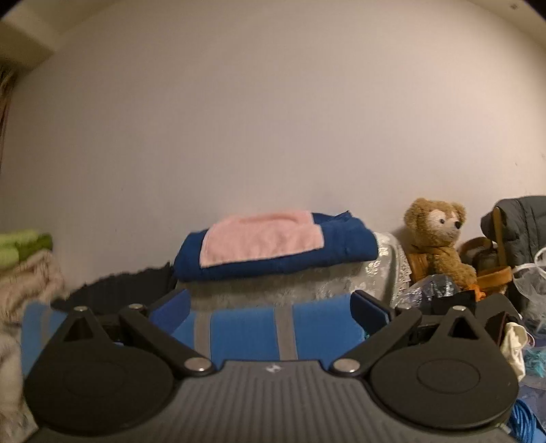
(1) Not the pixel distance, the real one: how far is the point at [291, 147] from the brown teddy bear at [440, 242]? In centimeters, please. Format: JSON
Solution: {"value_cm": 57.5}
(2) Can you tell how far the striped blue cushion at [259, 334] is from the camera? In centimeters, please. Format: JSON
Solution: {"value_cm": 58.1}
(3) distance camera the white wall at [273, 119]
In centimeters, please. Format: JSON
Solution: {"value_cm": 76.4}
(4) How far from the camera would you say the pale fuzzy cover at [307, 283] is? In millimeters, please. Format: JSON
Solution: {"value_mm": 682}
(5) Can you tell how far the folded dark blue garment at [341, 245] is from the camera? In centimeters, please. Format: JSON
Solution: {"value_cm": 63.4}
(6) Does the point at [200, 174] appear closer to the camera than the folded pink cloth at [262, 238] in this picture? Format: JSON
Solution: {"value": false}
